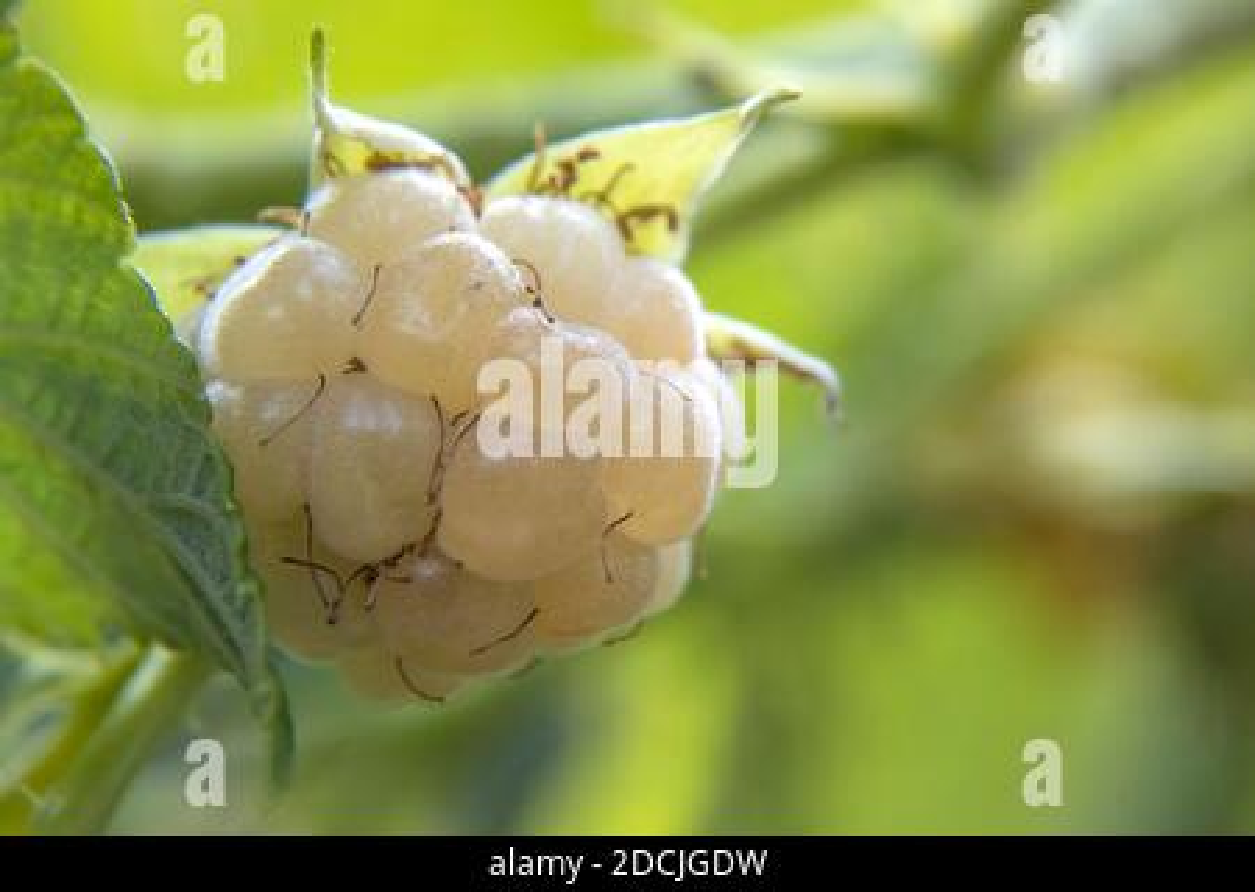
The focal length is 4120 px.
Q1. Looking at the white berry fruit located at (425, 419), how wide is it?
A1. 18 mm

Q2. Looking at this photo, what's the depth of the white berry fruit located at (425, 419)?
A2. 145 mm

